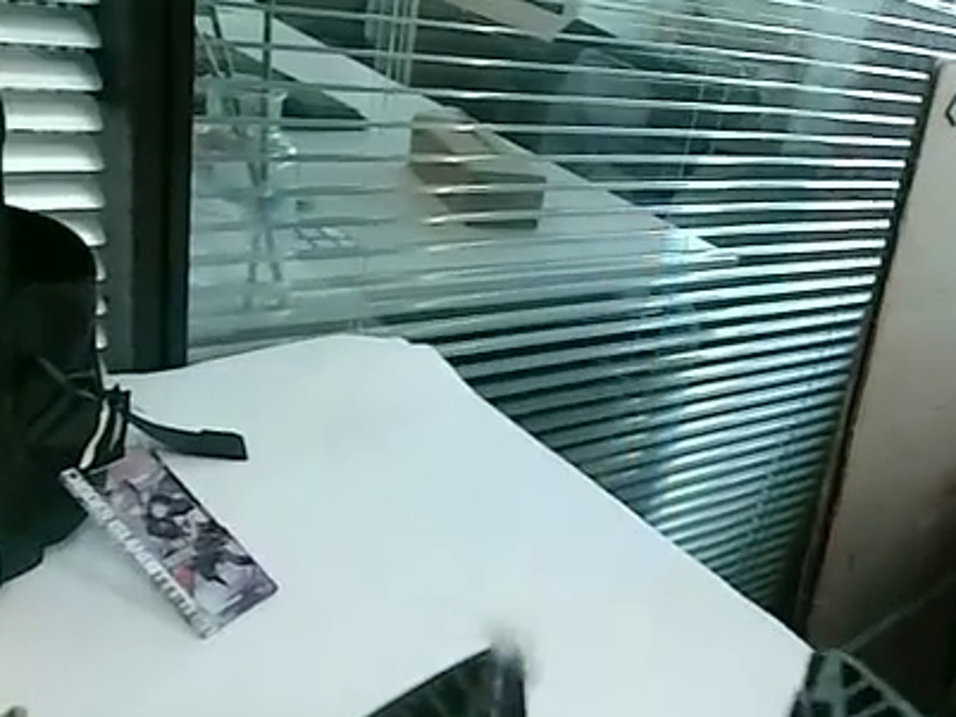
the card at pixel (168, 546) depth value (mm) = 494
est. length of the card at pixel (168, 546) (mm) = 94
